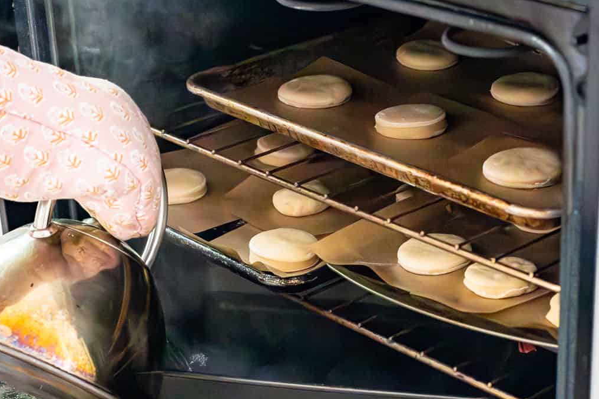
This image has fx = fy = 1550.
The pale dough round located at (523, 168) length (m)? Format: JSON
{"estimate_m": 0.08}

Give me the range from the camera to the baking sheet located at (394, 153). Use m. Format: JSON
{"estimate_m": 1.61}

Give me the depth of the pale dough round located at (523, 168). Use m. Format: JSON
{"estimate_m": 1.54}

How distant is the baking sheet located at (394, 153) from the parchment paper located at (437, 221) (m)? Format: JSON
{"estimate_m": 0.12}

